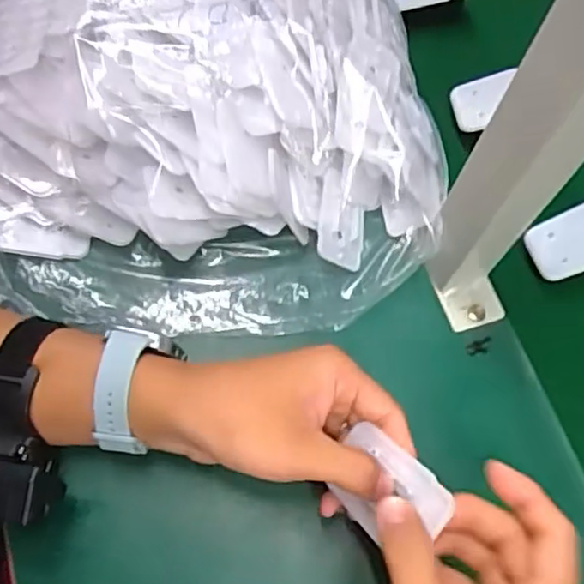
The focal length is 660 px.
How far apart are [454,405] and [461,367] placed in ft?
0.088

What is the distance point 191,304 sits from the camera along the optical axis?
0.449 metres

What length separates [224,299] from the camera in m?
0.453

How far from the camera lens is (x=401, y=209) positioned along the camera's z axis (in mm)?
473

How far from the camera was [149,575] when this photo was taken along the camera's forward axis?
0.398 metres

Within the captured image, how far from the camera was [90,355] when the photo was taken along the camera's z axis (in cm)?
37.0

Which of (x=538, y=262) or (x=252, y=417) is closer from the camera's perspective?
(x=252, y=417)

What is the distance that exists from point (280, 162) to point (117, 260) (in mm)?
134

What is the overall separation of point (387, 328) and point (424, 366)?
0.035 m

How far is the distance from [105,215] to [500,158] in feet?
0.858

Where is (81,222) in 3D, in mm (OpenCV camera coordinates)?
(-144, -48, 451)

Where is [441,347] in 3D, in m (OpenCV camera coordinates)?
(0.101, 0.038, 0.447)

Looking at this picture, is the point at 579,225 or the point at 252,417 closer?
the point at 252,417

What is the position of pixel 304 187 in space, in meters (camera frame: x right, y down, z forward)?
(0.008, -0.073, 0.454)

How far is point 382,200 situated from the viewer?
0.473 meters

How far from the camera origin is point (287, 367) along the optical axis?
0.355 m

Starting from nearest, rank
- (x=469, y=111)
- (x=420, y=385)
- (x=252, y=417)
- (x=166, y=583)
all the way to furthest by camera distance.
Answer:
(x=252, y=417) < (x=166, y=583) < (x=420, y=385) < (x=469, y=111)

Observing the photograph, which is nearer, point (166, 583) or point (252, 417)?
point (252, 417)

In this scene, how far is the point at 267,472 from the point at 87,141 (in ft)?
0.812

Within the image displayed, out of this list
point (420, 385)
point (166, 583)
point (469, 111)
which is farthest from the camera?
point (469, 111)

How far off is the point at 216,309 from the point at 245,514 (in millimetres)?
133

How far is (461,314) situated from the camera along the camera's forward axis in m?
0.455

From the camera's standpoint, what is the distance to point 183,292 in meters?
0.451
